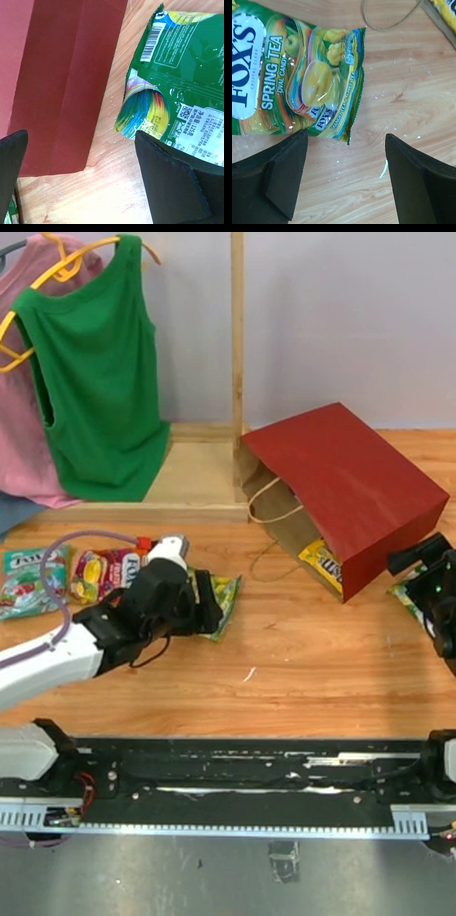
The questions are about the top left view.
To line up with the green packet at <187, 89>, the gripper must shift right.
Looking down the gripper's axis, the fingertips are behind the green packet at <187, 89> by 0.025 m.
